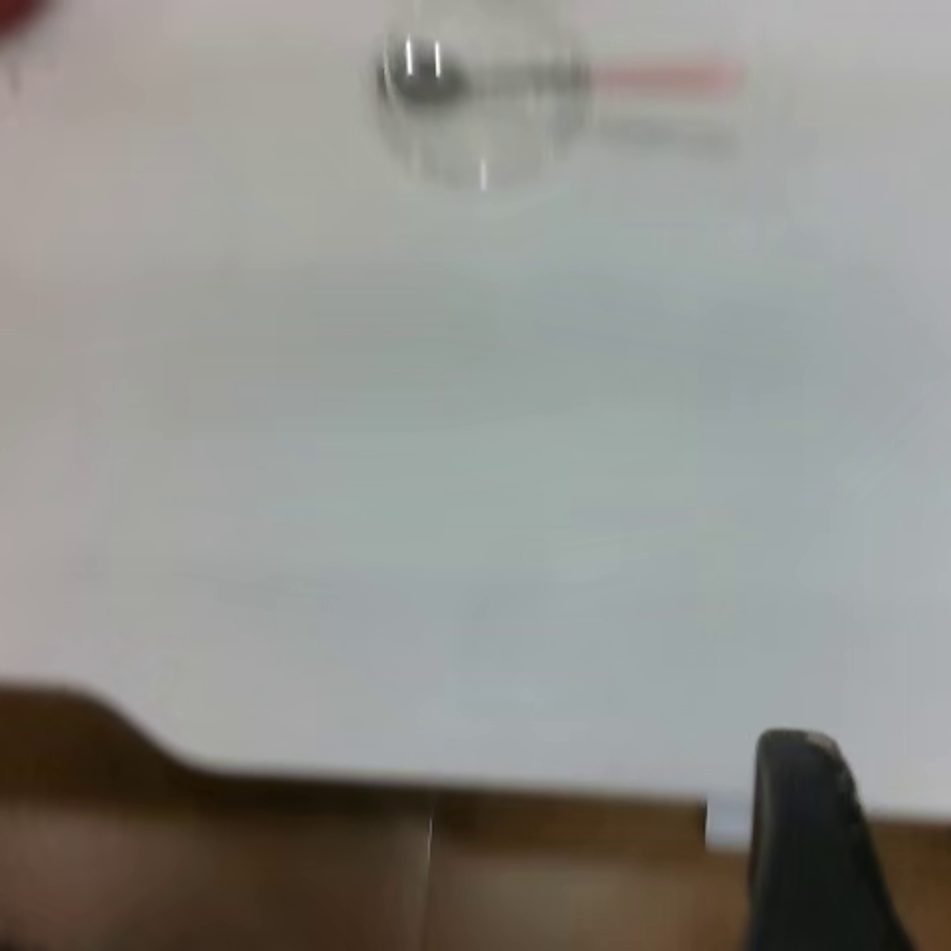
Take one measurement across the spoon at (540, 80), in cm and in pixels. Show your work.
Physical size ≈ 13.8 cm
Endpoints: (379, 68), (712, 94)
Apparent size = √((712 − 379)² + (94 − 68)²) = 334 px
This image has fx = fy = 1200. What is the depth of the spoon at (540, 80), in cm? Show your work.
Distance = focal length × physical size / apparent size = 1200 × 13.8 / 334 = 49.6 cm
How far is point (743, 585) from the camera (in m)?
0.453
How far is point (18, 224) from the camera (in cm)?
48.6
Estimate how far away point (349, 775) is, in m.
0.439
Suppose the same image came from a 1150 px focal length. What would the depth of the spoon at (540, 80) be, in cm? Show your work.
Distance = focal length × physical size / apparent size = 1150 × 13.8 / 334 = 47.5 cm
